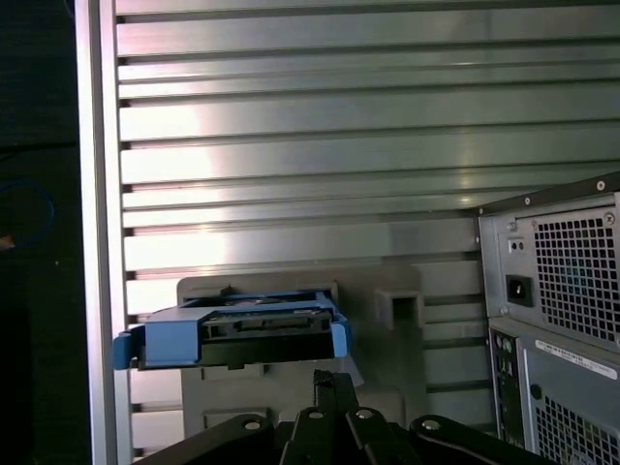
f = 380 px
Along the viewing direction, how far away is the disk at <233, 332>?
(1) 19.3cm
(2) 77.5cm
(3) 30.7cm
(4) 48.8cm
1

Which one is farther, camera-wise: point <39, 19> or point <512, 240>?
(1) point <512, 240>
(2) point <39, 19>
2

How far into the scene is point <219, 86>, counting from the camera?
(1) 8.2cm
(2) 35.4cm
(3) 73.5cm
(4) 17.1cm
2

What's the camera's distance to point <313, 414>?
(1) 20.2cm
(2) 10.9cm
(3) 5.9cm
2

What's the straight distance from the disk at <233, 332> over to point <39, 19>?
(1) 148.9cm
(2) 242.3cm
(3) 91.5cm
1

